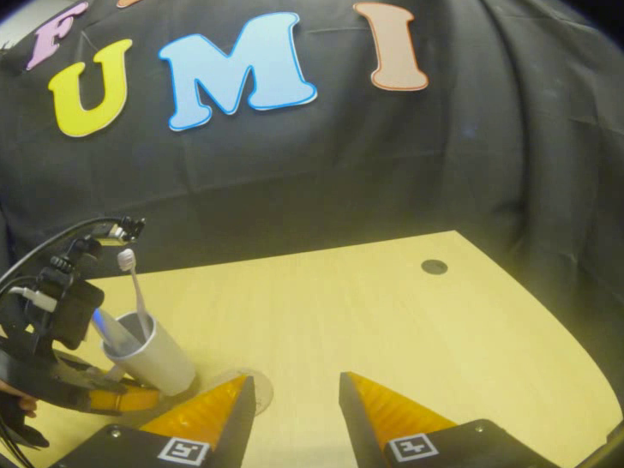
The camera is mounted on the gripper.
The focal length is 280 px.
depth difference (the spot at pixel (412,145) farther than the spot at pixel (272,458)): 42.1 centimeters
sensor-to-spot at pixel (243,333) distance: 36.5 centimeters
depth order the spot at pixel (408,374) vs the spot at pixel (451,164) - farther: the spot at pixel (451,164)
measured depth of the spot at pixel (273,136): 57.5 centimeters
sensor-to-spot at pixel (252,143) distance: 57.9 centimeters
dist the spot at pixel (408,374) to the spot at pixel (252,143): 57.4 centimeters
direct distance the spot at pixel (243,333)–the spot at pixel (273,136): 46.1 centimeters
